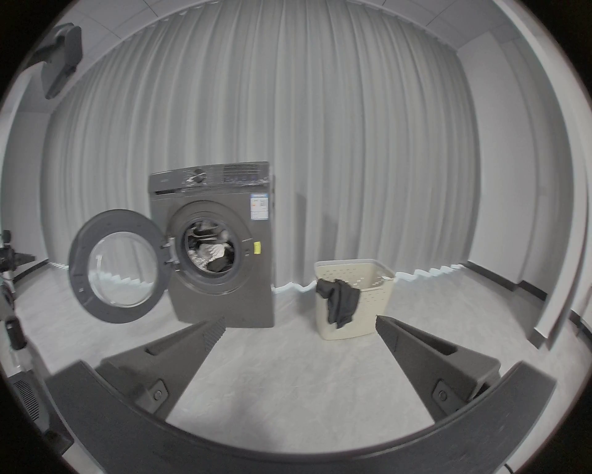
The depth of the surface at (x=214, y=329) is 81 millimeters.
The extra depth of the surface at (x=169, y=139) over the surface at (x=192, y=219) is 212 millimeters.
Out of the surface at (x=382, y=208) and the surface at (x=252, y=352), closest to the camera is the surface at (x=252, y=352).
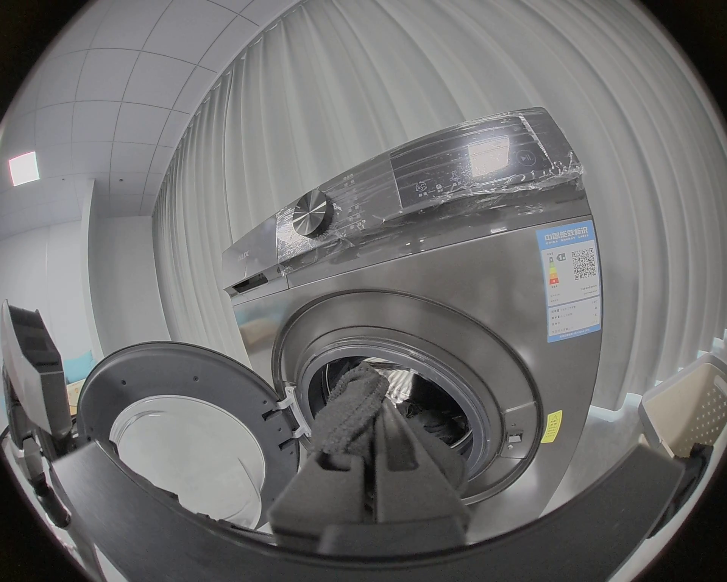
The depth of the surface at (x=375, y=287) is 220 millimeters.
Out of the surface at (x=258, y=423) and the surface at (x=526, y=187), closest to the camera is the surface at (x=526, y=187).
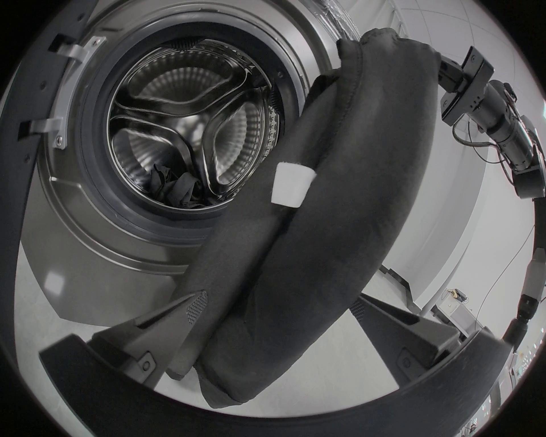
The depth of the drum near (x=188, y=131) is 340 millimeters.
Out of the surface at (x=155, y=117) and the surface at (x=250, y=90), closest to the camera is the surface at (x=155, y=117).
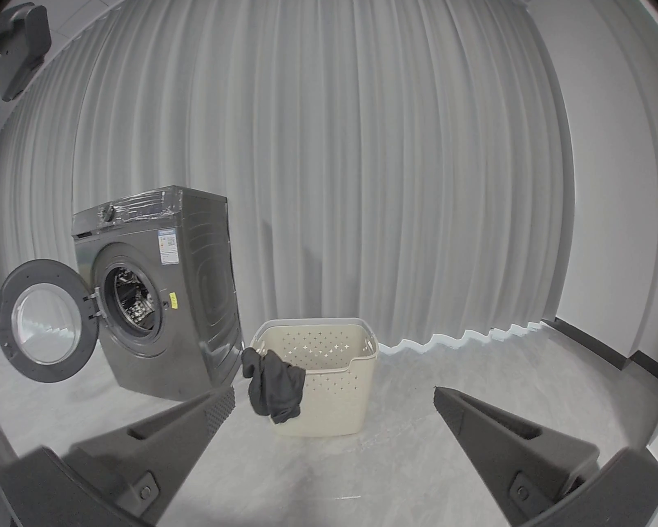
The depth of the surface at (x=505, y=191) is 952 millimeters.
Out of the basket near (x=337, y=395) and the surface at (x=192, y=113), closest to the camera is the basket near (x=337, y=395).
